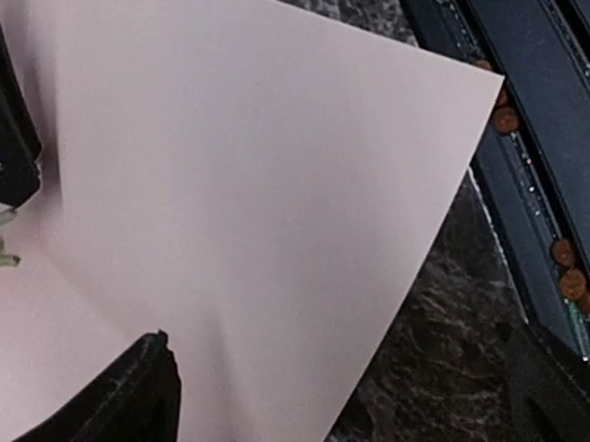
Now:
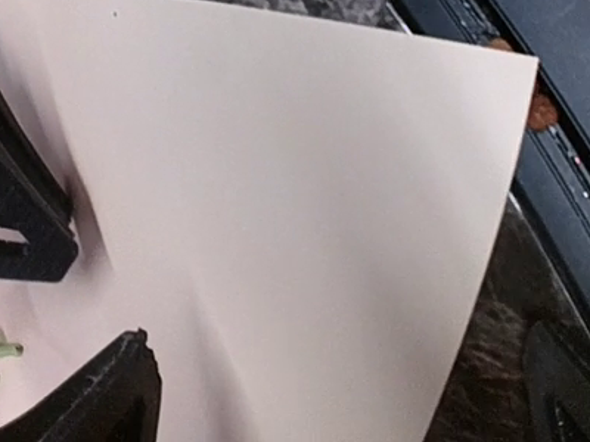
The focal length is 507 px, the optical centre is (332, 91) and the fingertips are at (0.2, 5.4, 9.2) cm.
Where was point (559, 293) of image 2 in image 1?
[499, 258]
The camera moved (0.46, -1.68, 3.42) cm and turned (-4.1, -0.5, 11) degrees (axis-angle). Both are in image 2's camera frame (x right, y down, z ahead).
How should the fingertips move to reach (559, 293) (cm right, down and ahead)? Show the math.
Same point in image 1: (499, 258)
Lens distortion: too large to triangulate
Estimated depth ≈ 9.6 cm
Right of the camera ≈ 4.9 cm
Down from the camera ≈ 4.4 cm
Offset = (right, down, depth) - fingertips = (4.9, 4.4, 9.6) - (0.2, 5.4, 9.2) = (4.7, -1.0, 0.4) cm
Between the fingers? maybe
